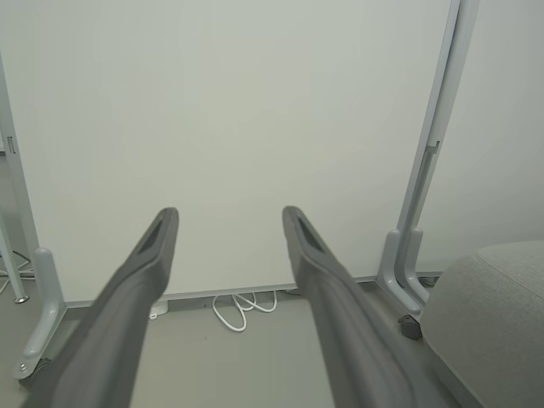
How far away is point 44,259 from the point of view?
1.990ft

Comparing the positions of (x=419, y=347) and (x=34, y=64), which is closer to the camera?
(x=34, y=64)

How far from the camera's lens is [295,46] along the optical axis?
1.942 ft

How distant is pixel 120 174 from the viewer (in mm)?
589

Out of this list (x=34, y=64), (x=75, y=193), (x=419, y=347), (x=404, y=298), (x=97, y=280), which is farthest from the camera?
(x=404, y=298)

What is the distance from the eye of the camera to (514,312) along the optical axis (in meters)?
0.48

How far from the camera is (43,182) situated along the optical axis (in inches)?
21.60

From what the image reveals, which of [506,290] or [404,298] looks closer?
[506,290]

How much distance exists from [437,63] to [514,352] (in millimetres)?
622

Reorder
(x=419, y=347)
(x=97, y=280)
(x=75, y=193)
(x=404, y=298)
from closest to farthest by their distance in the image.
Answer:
(x=75, y=193), (x=97, y=280), (x=419, y=347), (x=404, y=298)

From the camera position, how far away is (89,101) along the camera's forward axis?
517 millimetres

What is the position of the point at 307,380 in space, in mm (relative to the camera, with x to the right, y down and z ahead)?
(80, 404, 651)

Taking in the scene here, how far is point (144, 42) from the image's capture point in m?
0.51

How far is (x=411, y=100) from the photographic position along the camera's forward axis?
0.72 m

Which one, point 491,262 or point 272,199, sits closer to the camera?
point 491,262

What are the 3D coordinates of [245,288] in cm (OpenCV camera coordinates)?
(-7.8, 24.5, 80.6)

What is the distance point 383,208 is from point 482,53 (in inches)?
17.79

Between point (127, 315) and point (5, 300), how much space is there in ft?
3.51

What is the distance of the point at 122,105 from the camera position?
0.54 meters

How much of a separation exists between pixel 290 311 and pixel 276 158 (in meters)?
0.47

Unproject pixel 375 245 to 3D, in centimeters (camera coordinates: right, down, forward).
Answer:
(31.0, 12.4, 87.6)

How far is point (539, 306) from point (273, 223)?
51.1 centimetres

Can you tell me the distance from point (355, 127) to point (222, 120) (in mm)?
329
